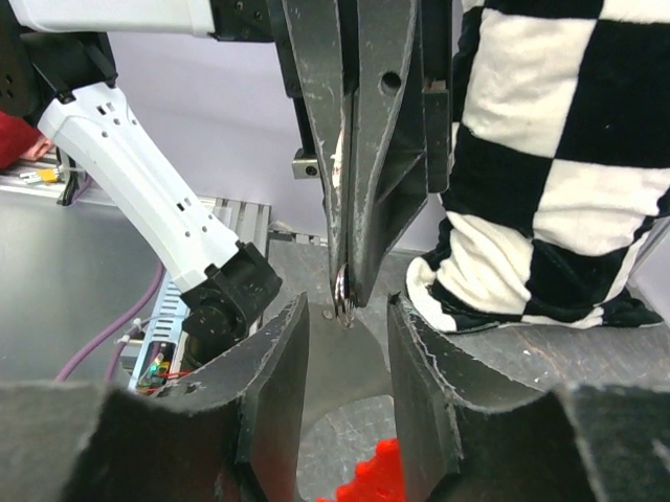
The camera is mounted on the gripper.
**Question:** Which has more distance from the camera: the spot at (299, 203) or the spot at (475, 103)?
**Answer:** the spot at (299, 203)

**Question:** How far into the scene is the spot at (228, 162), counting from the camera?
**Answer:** 72.3 cm

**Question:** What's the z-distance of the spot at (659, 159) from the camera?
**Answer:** 49.7 cm

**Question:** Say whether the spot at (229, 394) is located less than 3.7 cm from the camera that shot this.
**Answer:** no

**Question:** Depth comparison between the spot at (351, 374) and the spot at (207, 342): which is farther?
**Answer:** the spot at (351, 374)

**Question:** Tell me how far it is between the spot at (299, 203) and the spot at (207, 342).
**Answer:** 37.2 cm

